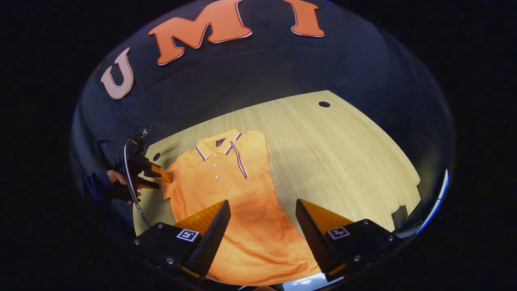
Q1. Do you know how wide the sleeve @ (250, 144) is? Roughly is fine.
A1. It measures about 9 cm.

